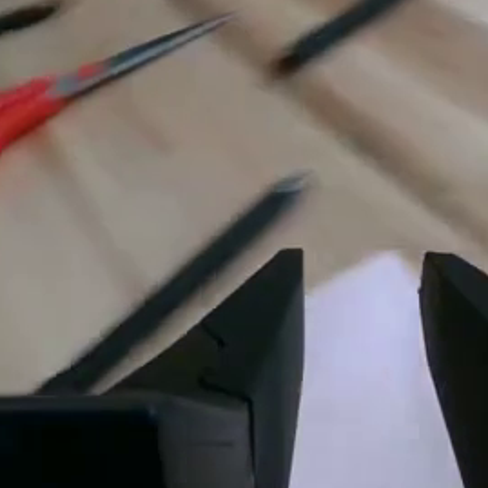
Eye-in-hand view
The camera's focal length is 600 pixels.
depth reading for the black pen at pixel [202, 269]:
0.200 meters
